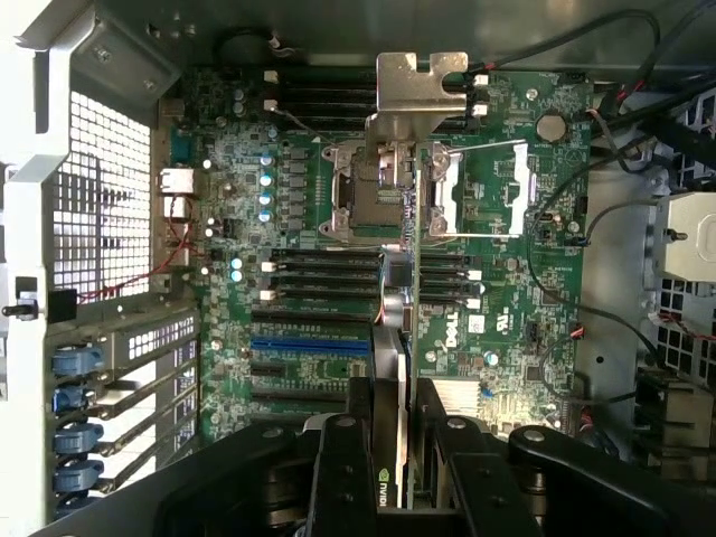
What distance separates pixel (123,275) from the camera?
around 27.0 centimeters

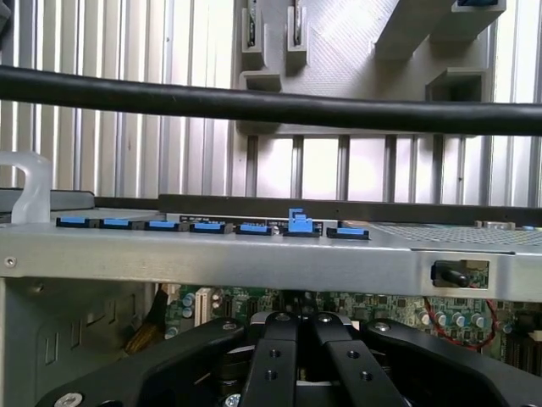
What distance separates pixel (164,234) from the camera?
around 13.1 centimeters

